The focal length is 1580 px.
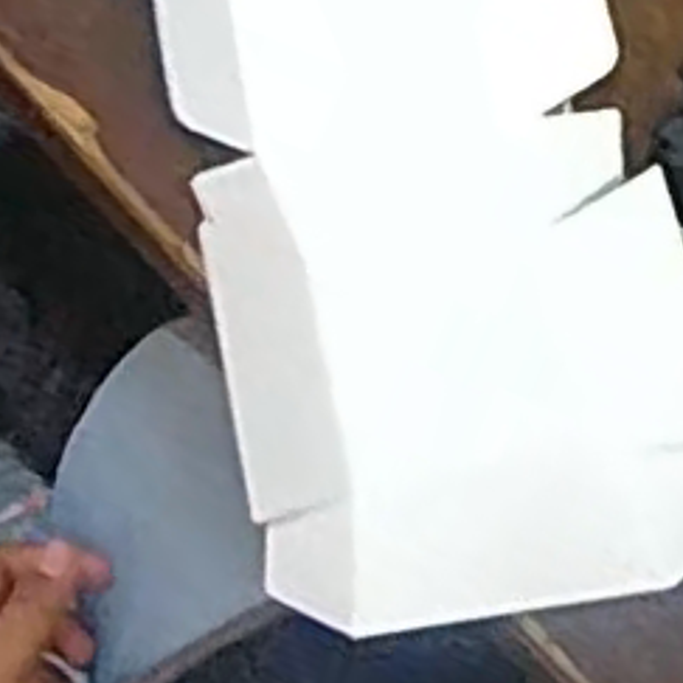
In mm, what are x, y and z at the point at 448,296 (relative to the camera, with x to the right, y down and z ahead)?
(38, -17, 579)

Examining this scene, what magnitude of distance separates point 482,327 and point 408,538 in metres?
0.080

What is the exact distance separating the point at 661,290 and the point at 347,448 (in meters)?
0.124

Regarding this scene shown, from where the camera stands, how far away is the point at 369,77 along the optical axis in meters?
0.611

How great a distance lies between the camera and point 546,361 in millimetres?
569

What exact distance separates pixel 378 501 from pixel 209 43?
7.30 inches

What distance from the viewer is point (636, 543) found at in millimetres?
549

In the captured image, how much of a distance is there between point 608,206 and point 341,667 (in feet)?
0.636

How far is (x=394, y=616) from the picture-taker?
1.784 ft

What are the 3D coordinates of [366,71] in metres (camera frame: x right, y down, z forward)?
(0.010, -0.105, 0.612)

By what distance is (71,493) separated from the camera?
713mm

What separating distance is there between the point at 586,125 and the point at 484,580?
175 millimetres

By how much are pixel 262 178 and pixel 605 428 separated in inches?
5.98

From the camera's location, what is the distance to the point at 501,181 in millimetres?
598

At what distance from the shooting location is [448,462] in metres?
0.561

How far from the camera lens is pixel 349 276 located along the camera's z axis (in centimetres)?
58.1

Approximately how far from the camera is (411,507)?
0.555 meters

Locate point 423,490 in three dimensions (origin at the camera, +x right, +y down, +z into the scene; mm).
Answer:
(28, 51, 557)
